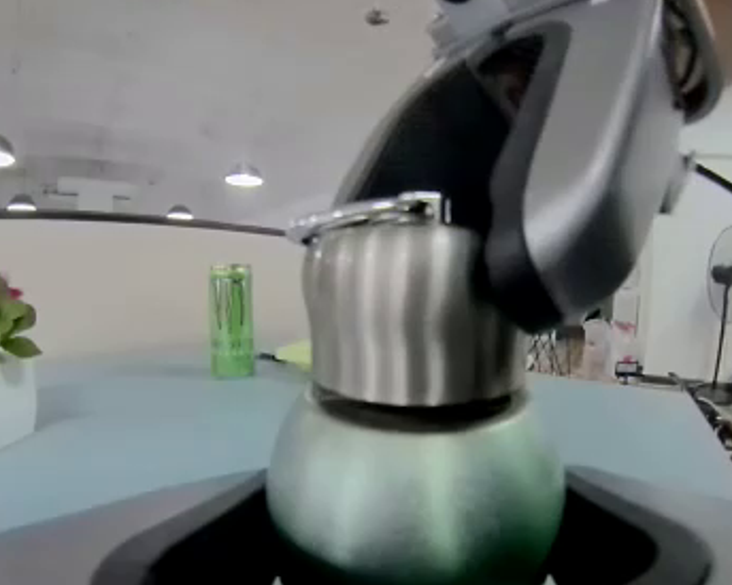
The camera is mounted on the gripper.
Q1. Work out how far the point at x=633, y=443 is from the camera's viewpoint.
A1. About 19.3 centimeters

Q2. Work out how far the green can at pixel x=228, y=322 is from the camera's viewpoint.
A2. About 40.1 centimeters

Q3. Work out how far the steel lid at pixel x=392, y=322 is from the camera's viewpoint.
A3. About 6.6 centimeters

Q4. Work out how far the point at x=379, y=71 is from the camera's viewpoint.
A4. About 363.6 centimeters

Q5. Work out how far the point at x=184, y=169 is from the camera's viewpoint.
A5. About 557.1 centimeters

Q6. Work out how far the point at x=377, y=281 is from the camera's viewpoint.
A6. About 6.5 centimeters

